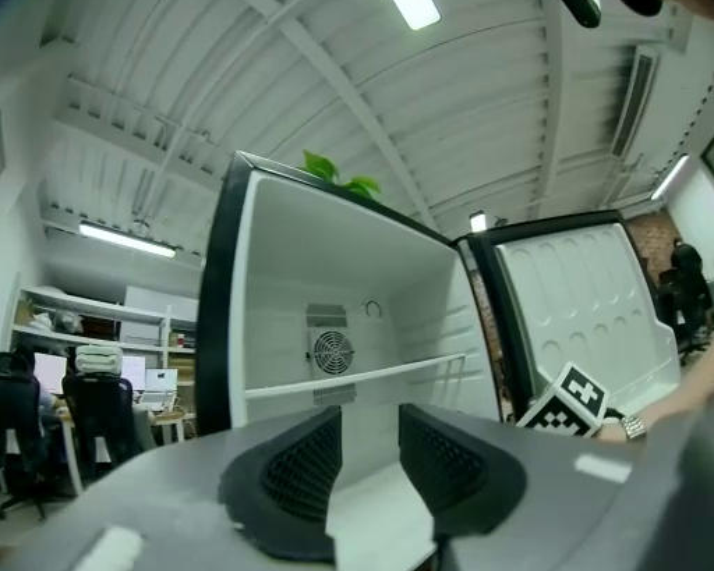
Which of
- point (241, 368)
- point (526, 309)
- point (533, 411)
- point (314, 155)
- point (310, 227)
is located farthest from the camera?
point (314, 155)

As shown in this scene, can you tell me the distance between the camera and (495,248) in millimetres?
351

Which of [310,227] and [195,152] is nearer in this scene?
[310,227]

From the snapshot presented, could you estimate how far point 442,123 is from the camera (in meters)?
1.64

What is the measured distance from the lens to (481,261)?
0.36 m

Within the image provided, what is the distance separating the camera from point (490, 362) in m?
0.31

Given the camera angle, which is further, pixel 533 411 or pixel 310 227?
pixel 310 227

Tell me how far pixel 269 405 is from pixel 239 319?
234 mm

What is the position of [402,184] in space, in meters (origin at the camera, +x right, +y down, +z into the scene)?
(0.528, -1.206, 2.357)

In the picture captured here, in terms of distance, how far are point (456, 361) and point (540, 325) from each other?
167 millimetres

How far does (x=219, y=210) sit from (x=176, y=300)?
14.764 ft

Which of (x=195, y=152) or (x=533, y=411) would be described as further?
(x=195, y=152)

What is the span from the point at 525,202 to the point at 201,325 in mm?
3933

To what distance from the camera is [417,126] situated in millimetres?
1671

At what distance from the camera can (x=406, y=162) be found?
2063 mm

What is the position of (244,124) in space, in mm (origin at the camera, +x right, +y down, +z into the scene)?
(-968, -1398, 1476)

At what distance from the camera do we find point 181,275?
10.145 ft

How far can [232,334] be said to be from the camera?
0.12 metres

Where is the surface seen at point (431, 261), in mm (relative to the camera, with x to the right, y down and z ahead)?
(146, -49, 400)

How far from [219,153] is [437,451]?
2.48 m

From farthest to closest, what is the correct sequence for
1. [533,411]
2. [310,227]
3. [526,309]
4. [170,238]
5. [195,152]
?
[170,238]
[195,152]
[526,309]
[310,227]
[533,411]

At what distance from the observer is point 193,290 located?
343.9 centimetres
